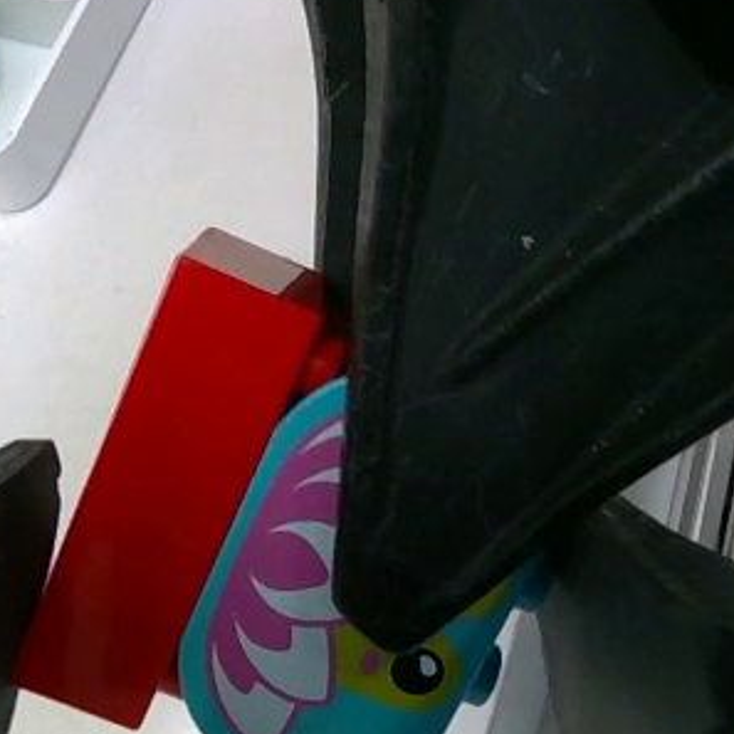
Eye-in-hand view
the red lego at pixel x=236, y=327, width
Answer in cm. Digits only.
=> 1.8
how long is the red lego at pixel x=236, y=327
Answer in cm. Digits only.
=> 6.4
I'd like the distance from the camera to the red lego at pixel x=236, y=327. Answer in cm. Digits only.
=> 11.5
